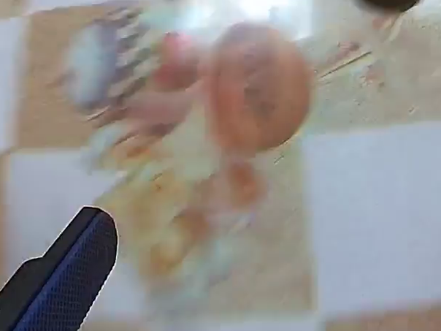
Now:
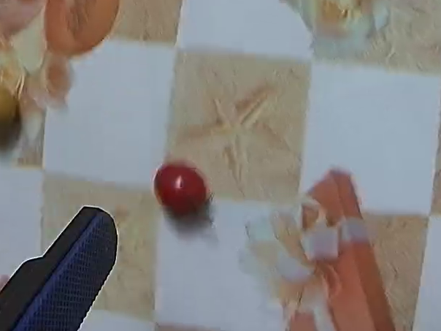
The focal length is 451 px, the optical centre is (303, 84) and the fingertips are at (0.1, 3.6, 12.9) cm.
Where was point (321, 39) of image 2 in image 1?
[153, 294]
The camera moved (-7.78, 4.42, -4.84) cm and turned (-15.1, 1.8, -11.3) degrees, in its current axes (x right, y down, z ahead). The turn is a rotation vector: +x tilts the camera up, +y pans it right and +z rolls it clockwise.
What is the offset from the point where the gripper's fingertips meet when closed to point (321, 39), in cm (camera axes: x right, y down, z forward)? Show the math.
Same point in image 1: (153, 294)
Lens distortion: too large to triangulate
Estimated depth ≈ 20.5 cm
Right of the camera = (x - centre x) × depth / focal length = (321 - 303) × 20.5 / 451 = 0.8 cm
Down from the camera = (y - centre y) × depth / focal length = (39 - 84) × 20.5 / 451 = -2.0 cm
Offset = (right, down, depth) - fingertips = (0.8, -2.0, 20.5) - (0.1, 3.6, 12.9) = (0.7, -5.6, 7.6) cm
Would closing now pinch that exact spot? no
